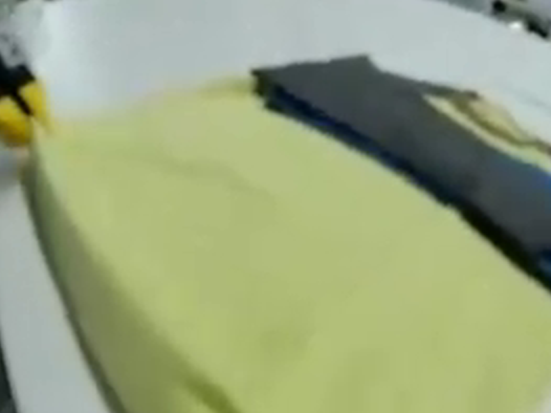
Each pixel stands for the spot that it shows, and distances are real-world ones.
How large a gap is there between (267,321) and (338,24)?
65.5 centimetres

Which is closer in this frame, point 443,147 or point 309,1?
point 443,147

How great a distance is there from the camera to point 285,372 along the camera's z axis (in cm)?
15.1

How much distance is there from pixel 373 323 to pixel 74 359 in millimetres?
129

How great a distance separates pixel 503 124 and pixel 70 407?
16.23 inches

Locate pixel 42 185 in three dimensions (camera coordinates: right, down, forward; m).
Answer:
(-0.145, -0.020, 0.253)

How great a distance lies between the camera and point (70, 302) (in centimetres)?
19.2

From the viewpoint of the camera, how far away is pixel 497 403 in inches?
5.79

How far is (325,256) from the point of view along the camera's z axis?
0.698 ft

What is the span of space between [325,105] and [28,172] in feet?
0.787

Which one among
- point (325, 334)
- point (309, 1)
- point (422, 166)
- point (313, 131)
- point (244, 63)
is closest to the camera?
point (325, 334)

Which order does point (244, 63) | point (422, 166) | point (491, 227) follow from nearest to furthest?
1. point (491, 227)
2. point (422, 166)
3. point (244, 63)

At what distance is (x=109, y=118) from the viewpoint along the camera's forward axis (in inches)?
14.20

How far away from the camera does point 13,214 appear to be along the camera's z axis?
257mm

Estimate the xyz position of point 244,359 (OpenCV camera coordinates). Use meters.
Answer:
(-0.011, 0.056, 0.155)

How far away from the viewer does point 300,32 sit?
0.635 metres

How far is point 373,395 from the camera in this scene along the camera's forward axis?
145 mm

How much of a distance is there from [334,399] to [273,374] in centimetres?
2.4

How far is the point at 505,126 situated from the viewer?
1.239 ft

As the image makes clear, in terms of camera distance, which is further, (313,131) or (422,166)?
(313,131)

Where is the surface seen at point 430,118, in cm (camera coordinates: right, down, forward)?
(13.3, -8.2, 36.7)

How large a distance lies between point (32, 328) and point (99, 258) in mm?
47

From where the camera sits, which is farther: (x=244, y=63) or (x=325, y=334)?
(x=244, y=63)
